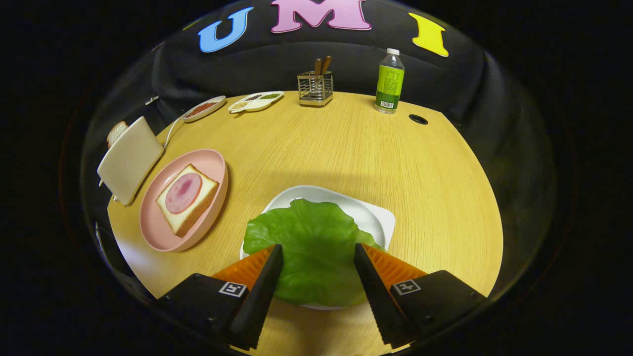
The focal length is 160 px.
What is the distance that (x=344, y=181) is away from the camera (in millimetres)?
221

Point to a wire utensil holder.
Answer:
[315,88]

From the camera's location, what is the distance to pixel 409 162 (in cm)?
24.1

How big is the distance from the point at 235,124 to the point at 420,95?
2.171ft

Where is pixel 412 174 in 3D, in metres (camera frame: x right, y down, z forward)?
(0.143, -0.018, 0.225)

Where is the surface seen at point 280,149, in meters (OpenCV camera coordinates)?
(-0.072, -0.072, 0.274)

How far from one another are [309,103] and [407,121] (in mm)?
256

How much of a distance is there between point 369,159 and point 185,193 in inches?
11.42

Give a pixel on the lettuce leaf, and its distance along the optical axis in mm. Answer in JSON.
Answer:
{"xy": [312, 247], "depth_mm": 142}

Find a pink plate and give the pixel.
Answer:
(163, 232)

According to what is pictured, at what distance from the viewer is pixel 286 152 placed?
0.878 feet

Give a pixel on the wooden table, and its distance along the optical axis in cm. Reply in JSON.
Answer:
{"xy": [346, 148], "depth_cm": 26.8}

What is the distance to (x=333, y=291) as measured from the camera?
11.2 centimetres

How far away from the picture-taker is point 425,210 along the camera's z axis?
0.183 metres

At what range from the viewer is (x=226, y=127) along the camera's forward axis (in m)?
0.354

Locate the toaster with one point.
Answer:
(129, 160)

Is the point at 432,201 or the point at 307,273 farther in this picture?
the point at 432,201

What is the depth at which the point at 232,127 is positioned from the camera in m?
0.351

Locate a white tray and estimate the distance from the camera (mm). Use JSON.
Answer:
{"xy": [376, 217], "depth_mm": 170}

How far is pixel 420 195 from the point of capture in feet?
0.653

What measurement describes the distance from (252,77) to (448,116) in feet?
2.845

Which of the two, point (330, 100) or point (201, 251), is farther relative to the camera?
point (330, 100)

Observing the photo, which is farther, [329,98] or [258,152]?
[329,98]
